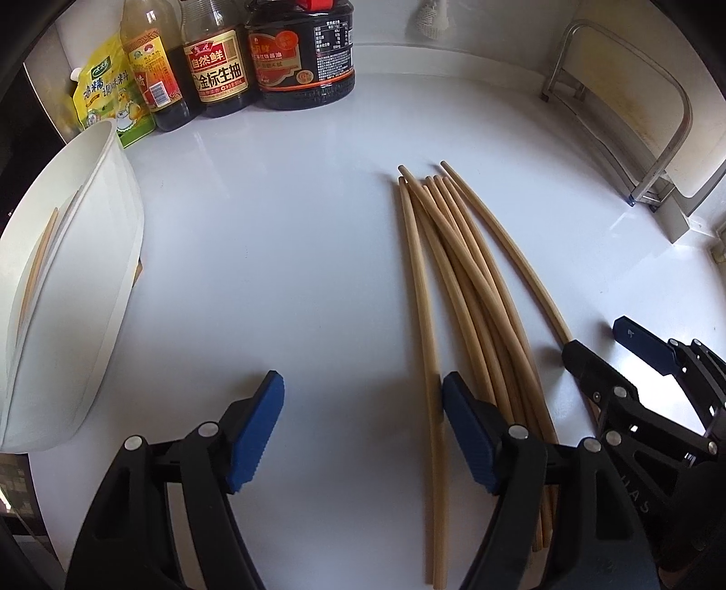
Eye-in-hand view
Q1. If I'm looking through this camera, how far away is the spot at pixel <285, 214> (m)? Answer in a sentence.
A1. In camera coordinates, the spot at pixel <285, 214> has a depth of 0.160 m.

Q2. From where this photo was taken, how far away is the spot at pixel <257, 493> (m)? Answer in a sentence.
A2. The camera is separated from the spot at pixel <257, 493> by 0.101 m.

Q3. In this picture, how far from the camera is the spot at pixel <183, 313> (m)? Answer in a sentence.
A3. The camera is separated from the spot at pixel <183, 313> by 0.135 m.

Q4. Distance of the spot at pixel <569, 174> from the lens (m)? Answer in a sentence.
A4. From the viewpoint of this photo, the spot at pixel <569, 174> is 0.188 m away.

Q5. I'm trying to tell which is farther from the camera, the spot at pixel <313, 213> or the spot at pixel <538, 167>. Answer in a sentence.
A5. Given the spot at pixel <313, 213> and the spot at pixel <538, 167>, the farther one from the lens is the spot at pixel <538, 167>.

